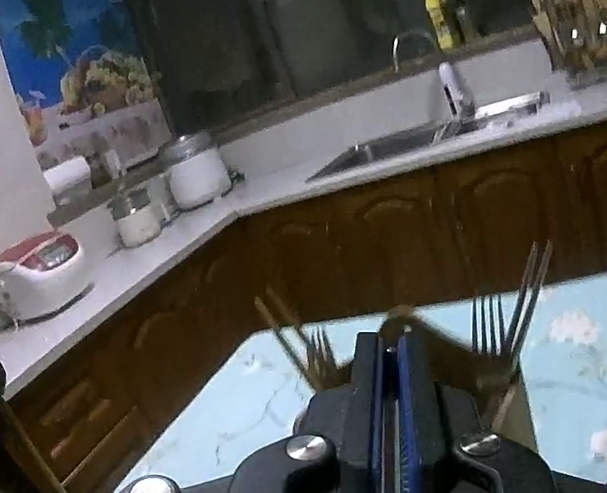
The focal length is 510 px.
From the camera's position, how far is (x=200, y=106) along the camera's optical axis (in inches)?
97.75

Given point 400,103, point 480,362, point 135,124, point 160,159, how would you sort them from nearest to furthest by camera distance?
point 480,362, point 400,103, point 160,159, point 135,124

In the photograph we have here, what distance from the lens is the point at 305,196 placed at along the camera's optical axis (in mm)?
1609

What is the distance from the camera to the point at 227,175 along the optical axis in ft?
7.20

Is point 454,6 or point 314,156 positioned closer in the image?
point 454,6

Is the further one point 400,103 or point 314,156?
point 314,156

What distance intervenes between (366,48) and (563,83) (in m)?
0.85

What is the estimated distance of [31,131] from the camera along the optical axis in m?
1.82

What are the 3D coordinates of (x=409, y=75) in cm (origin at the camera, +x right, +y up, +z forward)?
(39.7, 65.8, 184.1)

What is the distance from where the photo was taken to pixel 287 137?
2.19 metres

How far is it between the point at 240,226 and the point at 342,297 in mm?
432

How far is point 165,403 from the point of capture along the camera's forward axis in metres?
1.35

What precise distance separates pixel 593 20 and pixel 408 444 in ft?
5.66

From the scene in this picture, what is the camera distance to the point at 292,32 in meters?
2.15

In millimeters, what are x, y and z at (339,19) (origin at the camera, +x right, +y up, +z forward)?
(134, 974, 2030)

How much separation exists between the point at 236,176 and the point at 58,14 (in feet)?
3.82

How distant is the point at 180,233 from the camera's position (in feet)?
5.69

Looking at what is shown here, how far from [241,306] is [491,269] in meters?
0.82

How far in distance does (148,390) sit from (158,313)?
0.22m

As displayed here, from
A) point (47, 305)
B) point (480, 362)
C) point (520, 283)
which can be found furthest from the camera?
point (520, 283)

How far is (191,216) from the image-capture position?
1.97 m

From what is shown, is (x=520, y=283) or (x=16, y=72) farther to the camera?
(x=16, y=72)

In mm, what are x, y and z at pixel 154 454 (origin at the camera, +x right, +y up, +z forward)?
(-204, -274, 614)
